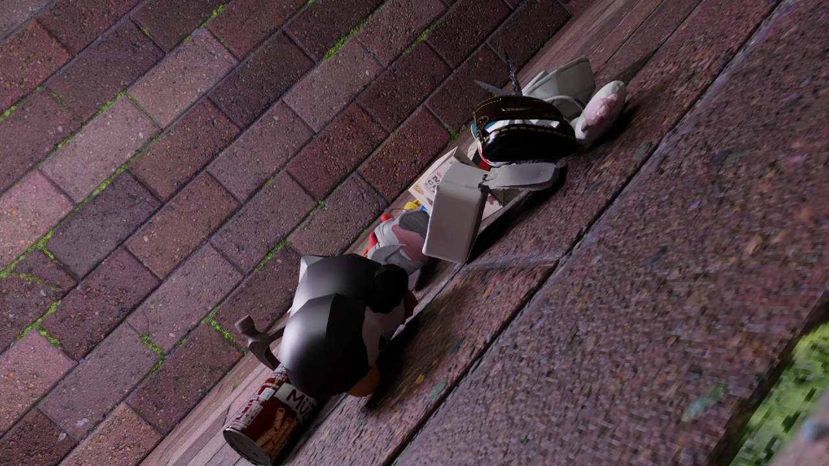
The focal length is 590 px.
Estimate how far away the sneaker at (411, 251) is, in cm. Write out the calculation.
Edges: (409, 210), (409, 275)
True size across the view ≈ 9.8 cm
Size in the image = 275 - 210 = 65 px
Distance from the camera = focal length × true size / size in the image = 590 × 9.8 / 65 = 89.0 cm
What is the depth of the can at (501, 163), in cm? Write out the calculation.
Edges: (471, 125), (536, 161)
True size across the view ≈ 12.1 cm
Size in the image = √((536 - 471)² + (161 - 125)²) = 74 px
Distance from the camera = focal length × true size / size in the image = 590 × 12.1 / 74 = 96.5 cm
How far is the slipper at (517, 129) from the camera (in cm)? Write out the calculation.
Edges: (475, 133), (574, 130)
True size across the view ≈ 11.5 cm
Size in the image = √((574 - 475)² + (133 - 130)²) = 99 px
Distance from the camera = focal length × true size / size in the image = 590 × 11.5 / 99 = 68.5 cm
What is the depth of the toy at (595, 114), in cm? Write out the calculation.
Edges: (624, 83), (577, 141)
True size across the view ≈ 8.2 cm
Size in the image = √((624 - 577)² + (141 - 83)²) = 75 px
Distance from the camera = focal length × true size / size in the image = 590 × 8.2 / 75 = 64.5 cm
